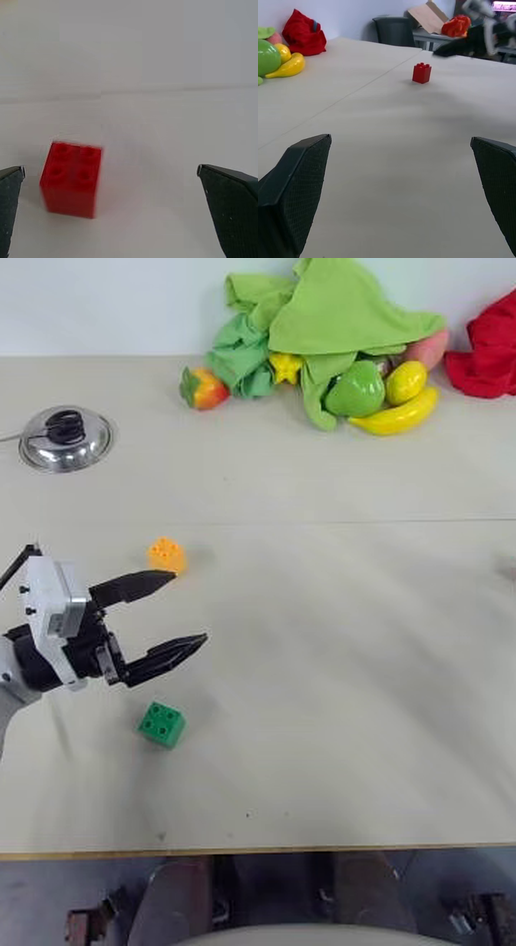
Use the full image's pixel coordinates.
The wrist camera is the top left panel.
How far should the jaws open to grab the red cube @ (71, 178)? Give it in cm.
About 3 centimetres
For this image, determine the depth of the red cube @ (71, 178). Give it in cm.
About 14 centimetres
